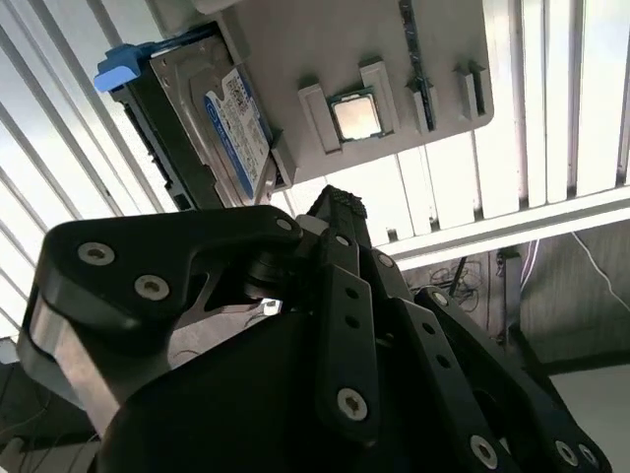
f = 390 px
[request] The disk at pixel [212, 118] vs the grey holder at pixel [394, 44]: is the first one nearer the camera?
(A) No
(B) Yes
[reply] B
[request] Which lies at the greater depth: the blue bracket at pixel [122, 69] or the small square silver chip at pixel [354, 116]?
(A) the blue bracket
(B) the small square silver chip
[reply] B
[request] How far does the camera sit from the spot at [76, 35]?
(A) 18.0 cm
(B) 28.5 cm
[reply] B
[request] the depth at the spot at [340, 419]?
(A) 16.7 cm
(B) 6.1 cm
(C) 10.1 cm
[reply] B
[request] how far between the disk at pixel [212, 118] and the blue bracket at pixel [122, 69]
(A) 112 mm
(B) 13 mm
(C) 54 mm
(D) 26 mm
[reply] C
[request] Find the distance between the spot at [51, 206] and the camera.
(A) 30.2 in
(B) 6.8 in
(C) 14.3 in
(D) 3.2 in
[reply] C
